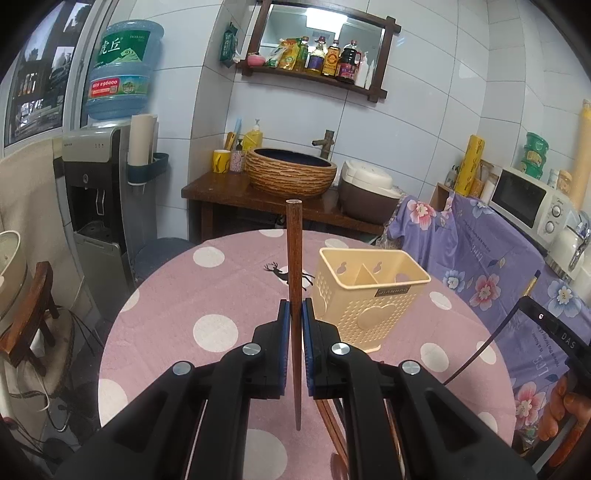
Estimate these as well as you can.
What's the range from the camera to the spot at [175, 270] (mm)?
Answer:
398 millimeters from the camera.
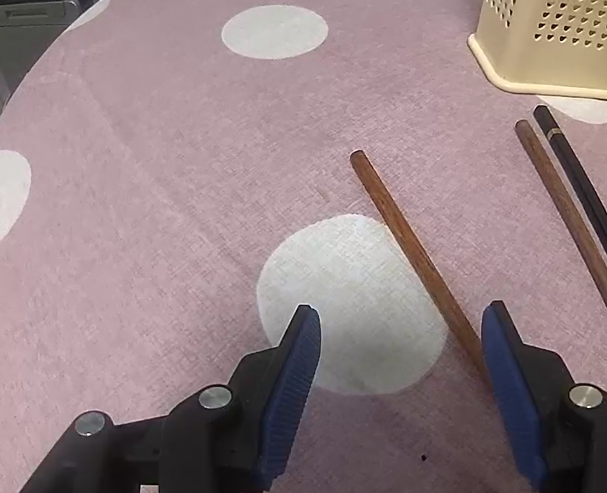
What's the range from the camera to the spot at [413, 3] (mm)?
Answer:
282 millimeters from the camera.
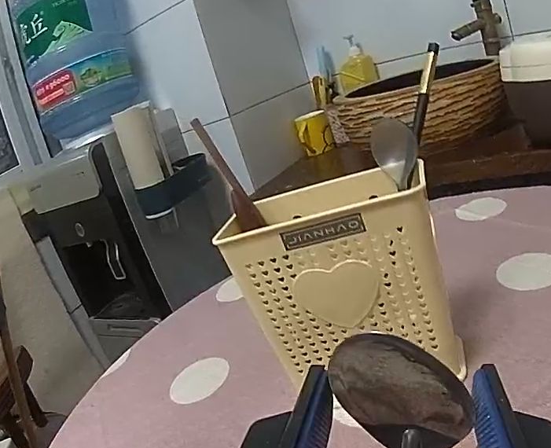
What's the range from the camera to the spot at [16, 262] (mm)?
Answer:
1107 millimeters from the camera.
